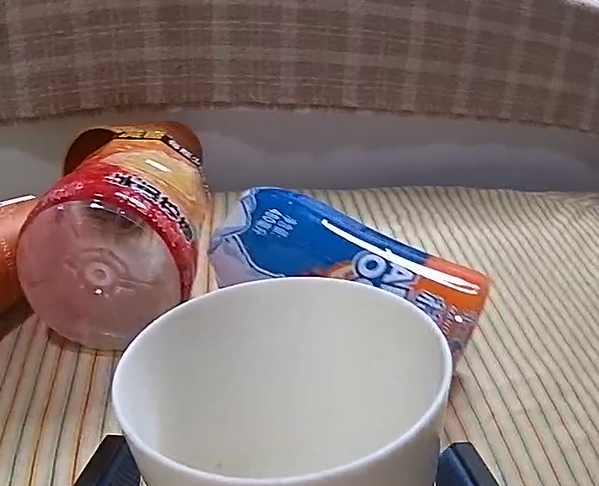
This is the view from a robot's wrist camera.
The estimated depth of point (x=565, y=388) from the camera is 239 mm.
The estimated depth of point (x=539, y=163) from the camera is 457 mm.
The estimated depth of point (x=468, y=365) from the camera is 249 mm.
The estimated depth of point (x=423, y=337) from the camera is 114 mm.
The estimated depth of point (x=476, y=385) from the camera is 238 mm.
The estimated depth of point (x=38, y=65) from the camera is 320 mm.
